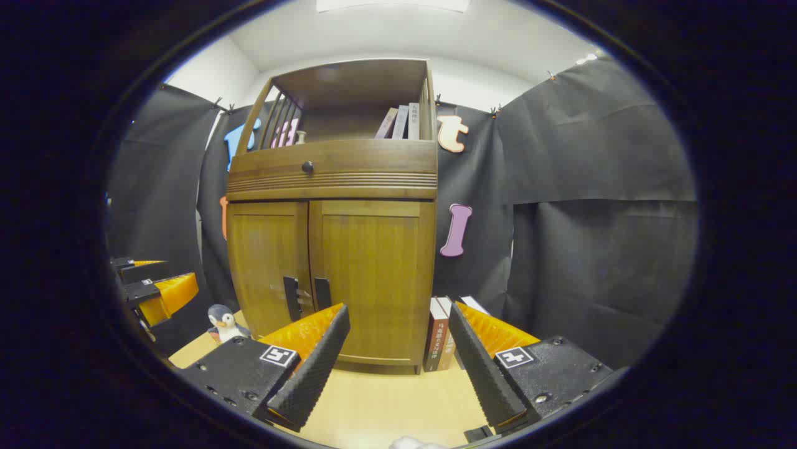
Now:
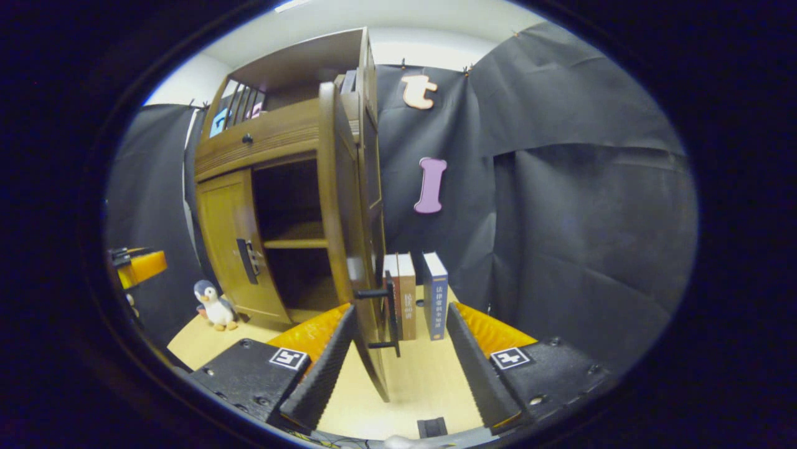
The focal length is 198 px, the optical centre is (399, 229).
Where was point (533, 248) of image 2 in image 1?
[547, 289]
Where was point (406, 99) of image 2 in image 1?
[441, 141]
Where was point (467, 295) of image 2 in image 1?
hidden
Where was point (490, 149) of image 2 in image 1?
[513, 197]
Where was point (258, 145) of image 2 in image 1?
[320, 178]
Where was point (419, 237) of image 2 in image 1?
[440, 277]
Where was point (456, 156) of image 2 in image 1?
[480, 202]
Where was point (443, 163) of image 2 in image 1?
[469, 210]
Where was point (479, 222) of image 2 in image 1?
[494, 265]
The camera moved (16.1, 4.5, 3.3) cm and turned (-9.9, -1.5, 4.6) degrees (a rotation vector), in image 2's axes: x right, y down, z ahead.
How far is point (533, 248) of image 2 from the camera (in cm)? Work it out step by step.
Match in image 1: (547, 289)
Lens distortion: too large to triangulate
Depth ≈ 62.5 cm
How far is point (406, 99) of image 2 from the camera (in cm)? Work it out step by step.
Match in image 1: (441, 141)
Lens distortion: too large to triangulate
Depth ≈ 81.6 cm
